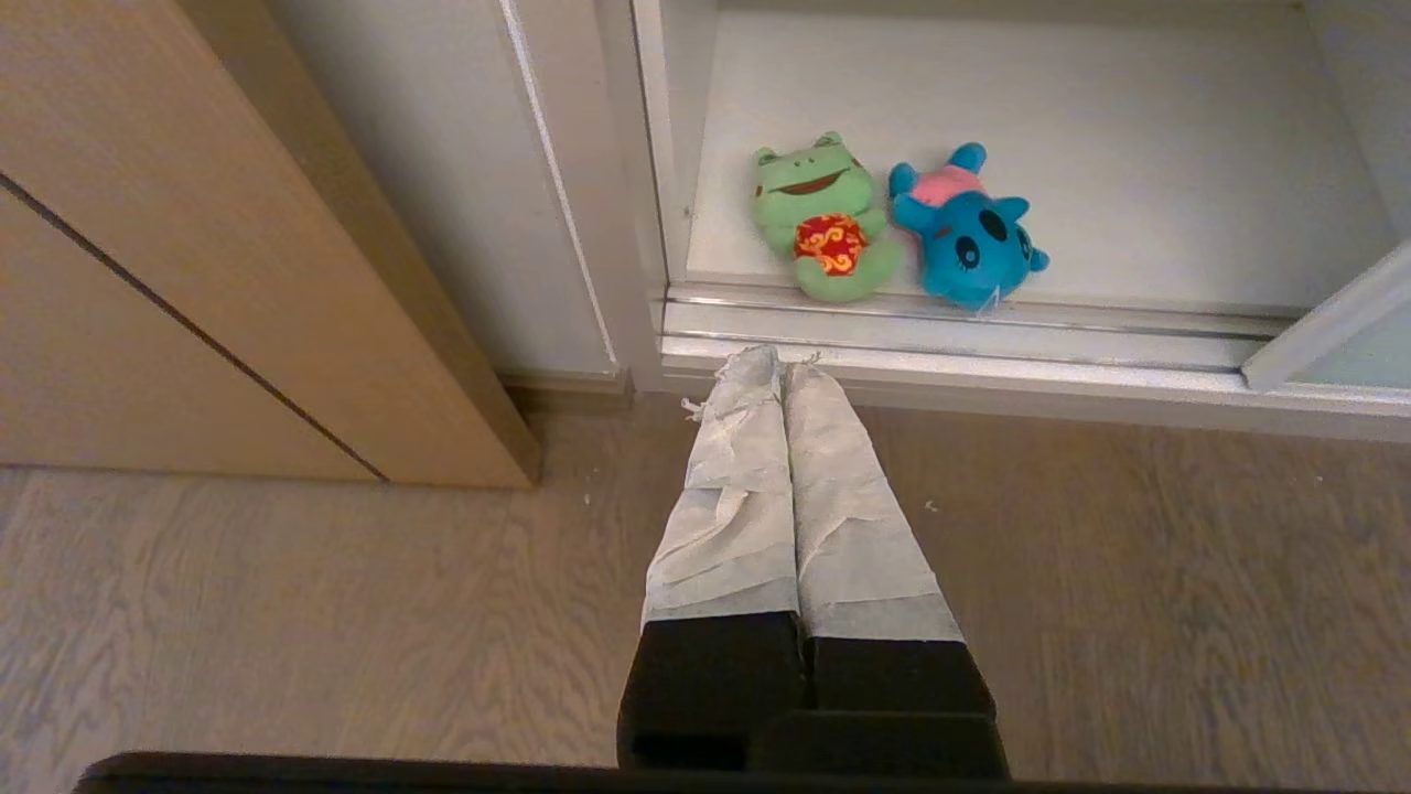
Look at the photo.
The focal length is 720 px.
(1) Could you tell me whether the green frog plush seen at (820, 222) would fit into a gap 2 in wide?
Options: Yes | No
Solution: No
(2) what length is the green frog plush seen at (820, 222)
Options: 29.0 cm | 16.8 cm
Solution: 16.8 cm
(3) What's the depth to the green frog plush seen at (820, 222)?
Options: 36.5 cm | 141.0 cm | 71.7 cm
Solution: 71.7 cm
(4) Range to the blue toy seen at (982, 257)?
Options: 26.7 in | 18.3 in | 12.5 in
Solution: 26.7 in
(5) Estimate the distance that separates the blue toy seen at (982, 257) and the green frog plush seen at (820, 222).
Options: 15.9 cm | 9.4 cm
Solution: 15.9 cm
